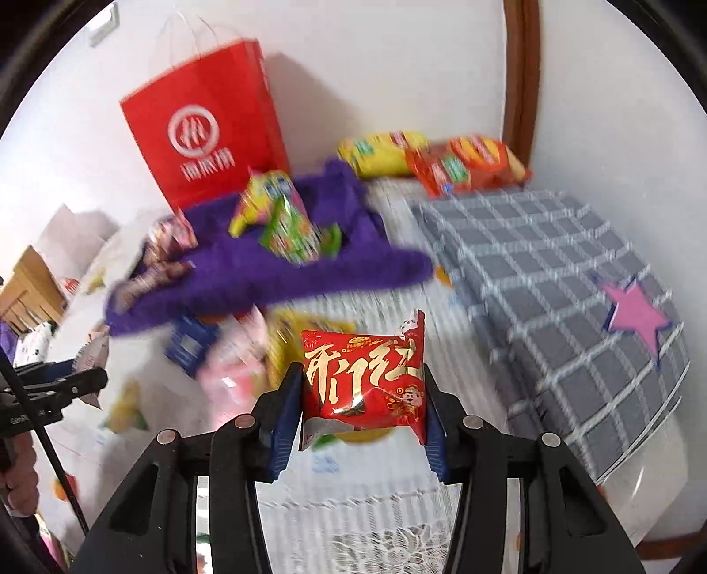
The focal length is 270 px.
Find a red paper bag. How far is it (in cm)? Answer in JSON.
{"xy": [202, 124], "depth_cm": 29.1}
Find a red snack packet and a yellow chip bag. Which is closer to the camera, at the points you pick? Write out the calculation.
Red snack packet: pixel (362, 381), depth ≈ 9.2 cm
Yellow chip bag: pixel (379, 154), depth ≈ 37.9 cm
Depths: 9.2 < 37.9
Answer: red snack packet
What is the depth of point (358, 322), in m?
0.231
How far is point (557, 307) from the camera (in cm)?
18.2
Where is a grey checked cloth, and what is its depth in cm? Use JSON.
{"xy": [521, 256], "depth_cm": 22.5}
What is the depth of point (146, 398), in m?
0.193
